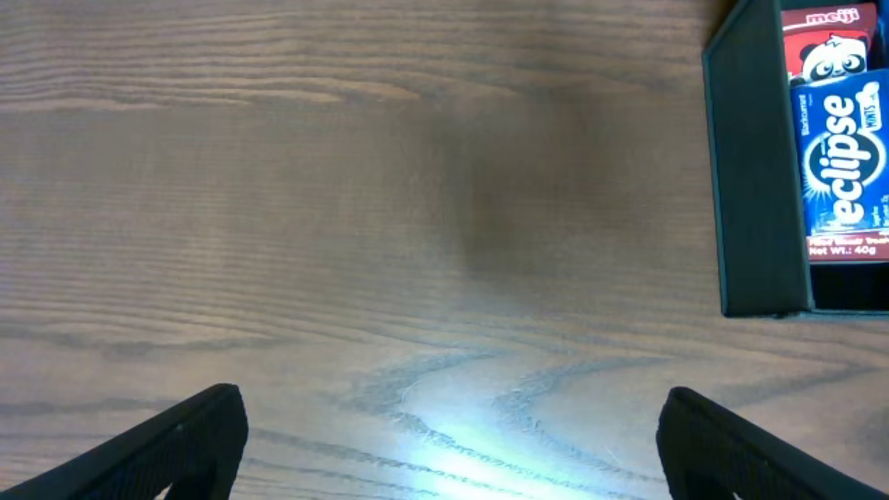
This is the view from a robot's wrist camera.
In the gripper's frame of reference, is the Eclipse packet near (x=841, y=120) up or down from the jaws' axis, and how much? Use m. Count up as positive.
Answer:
0.034
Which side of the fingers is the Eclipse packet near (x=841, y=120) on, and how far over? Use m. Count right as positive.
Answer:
0.190
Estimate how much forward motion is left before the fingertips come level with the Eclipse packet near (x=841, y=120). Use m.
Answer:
0.151
